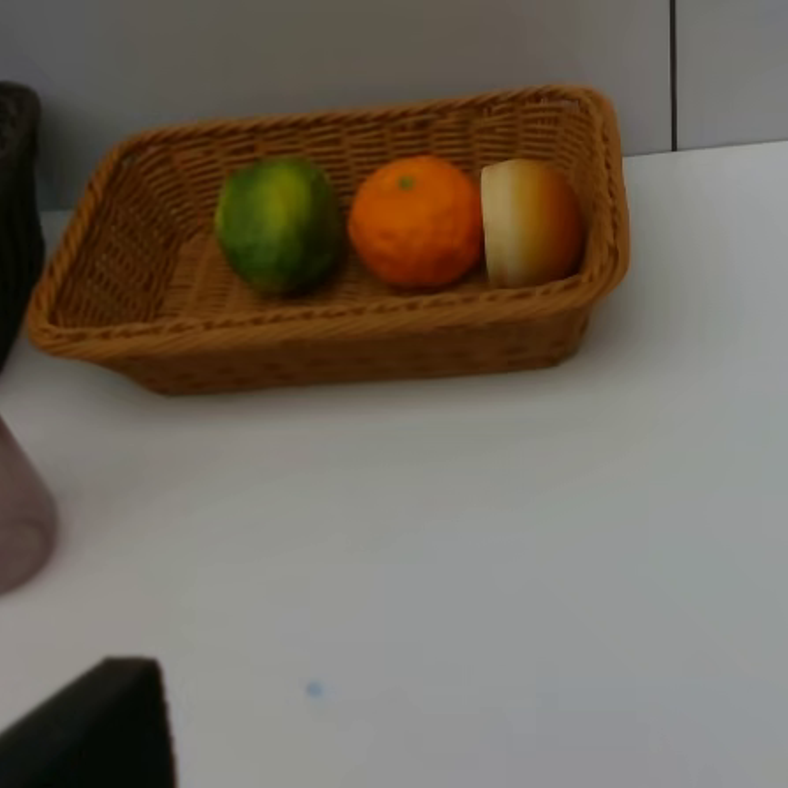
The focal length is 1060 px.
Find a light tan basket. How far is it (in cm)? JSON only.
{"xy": [327, 337], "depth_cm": 44.1}
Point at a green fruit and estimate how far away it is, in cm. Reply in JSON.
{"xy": [281, 223], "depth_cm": 49.6}
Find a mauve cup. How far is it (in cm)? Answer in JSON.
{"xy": [4, 503], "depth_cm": 41.3}
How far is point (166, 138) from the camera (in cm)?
54.4
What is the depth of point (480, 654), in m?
0.39
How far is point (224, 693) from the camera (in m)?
0.39
